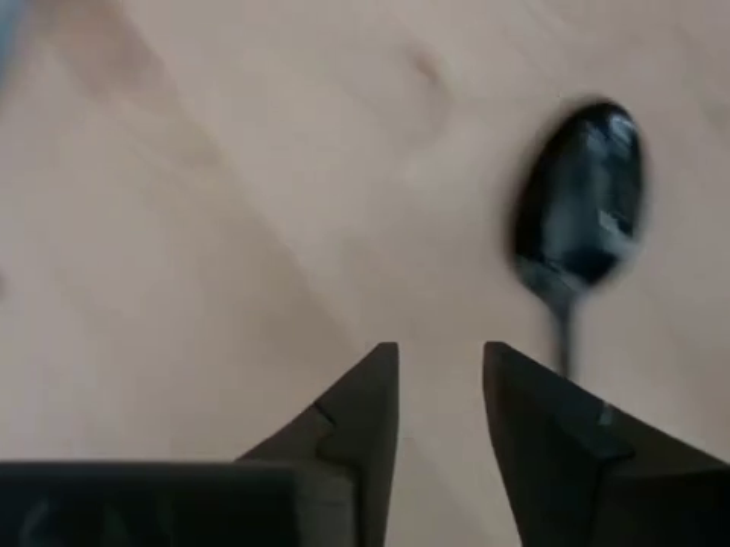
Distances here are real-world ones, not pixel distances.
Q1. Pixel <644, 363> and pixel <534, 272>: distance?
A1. 5.0 cm

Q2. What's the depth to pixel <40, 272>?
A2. 18.0 cm

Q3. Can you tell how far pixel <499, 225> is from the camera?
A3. 15.9 cm

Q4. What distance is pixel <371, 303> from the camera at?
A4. 16.7 cm

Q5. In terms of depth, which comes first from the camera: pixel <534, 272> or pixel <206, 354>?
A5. pixel <534, 272>

